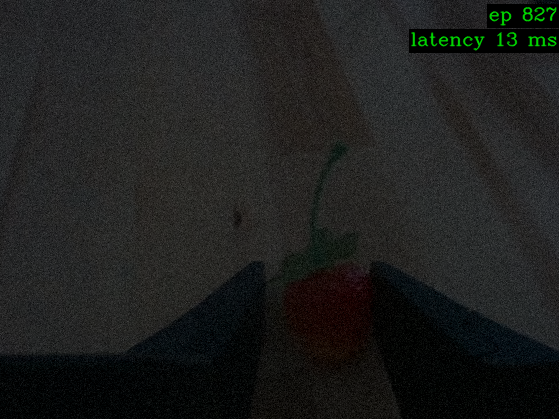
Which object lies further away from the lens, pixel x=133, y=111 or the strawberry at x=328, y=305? Pixel x=133, y=111.
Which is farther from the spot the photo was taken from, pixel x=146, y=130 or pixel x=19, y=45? Pixel x=19, y=45.
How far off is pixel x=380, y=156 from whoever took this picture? 14.0 centimetres.
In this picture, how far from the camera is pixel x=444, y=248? 11.9 centimetres.
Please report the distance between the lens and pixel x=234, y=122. 14.7 centimetres.
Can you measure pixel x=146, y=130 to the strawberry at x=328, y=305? 9.7 centimetres.
